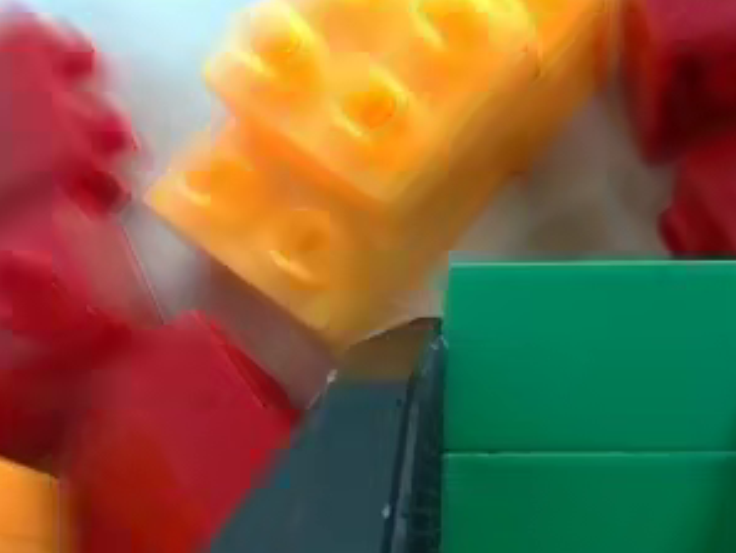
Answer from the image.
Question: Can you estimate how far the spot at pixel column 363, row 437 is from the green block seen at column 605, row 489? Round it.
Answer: 3 centimeters

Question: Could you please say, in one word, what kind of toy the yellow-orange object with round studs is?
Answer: Brick

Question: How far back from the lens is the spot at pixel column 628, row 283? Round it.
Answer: 9 centimeters

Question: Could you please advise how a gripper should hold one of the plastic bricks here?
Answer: Grip firmly by opposite flat sides

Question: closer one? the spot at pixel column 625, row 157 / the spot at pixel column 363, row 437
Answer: the spot at pixel column 363, row 437

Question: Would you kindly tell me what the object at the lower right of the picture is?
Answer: Green toy bricks

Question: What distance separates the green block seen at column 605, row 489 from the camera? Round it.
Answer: 9 centimeters

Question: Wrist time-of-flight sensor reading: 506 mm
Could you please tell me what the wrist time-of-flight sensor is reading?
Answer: 506 mm

